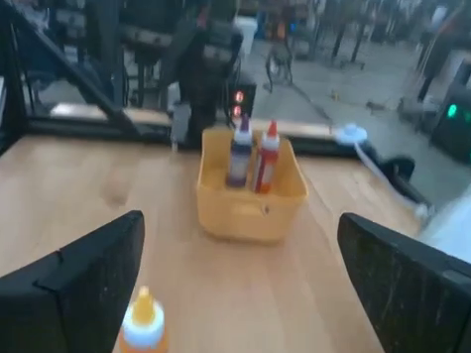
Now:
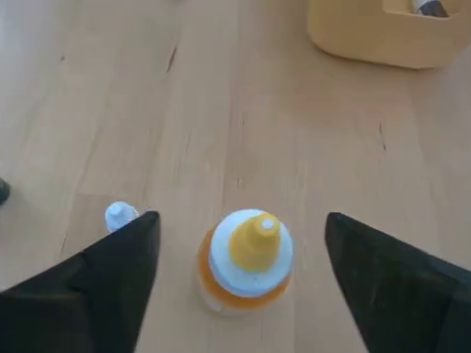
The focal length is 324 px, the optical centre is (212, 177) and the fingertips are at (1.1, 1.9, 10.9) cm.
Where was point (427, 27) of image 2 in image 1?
[260, 219]
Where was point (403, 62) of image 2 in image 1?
[257, 239]
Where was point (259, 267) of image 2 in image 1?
[146, 320]
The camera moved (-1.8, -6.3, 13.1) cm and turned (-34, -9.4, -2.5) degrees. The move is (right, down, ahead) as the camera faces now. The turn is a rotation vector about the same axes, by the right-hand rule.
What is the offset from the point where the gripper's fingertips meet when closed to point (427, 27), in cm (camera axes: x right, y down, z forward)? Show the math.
Same point in image 1: (260, 219)
Lens distortion: small
Without the rotation = (260, 219) rotated by (34, 9.4, 2.5) degrees = (329, 16)
Shift in x = 329 - 427 = -98 px
Pixels from centre = 329 - 212 = 117 px
Depth = (focal length * move right - pixels from centre * move ahead) / shift = (324 * (-1.8) - 117 * 13.1) / (-98) = (-583.2 - 1532.7) / (-98) = -2115.9 / (-98) = 21.6 cm
Right of the camera: about 14.5 cm
Down from the camera: about -10.1 cm
From the fingertips = (right, down, depth) - fingertips = (14.5, -10.1, 21.6) - (1.1, 1.9, 10.9) = (13.4, -12.0, 10.7) cm
Would the fingertips close on that exact spot? no
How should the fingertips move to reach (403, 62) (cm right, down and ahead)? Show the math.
Same point in image 1: (257, 239)
Lens distortion: small
Without the rotation = (257, 239) rotated by (34, 9.4, 2.5) degrees = (321, 40)
Shift in x = 321 - 403 = -82 px
Pixels from centre = 321 - 212 = 109 px
Depth = (focal length * move right - pixels from centre * move ahead) / shift = (324 * (-1.8) - 109 * 13.1) / (-82) = (-583.2 - 1427.9) / (-82) = -2011.1 / (-82) = 24.5 cm
Right of the camera = (x - centre x) * depth / focal length = (403 - 212) * 24.5 / 324 = 14.4 cm
Down from the camera = (y - centre y) * depth / focal length = (62 - 177) * 24.5 / 324 = -8.7 cm
From the fingertips = (right, down, depth) - fingertips = (14.4, -8.7, 24.5) - (1.1, 1.9, 10.9) = (13.3, -10.6, 13.6) cm
Would the fingertips close on that exact spot? no
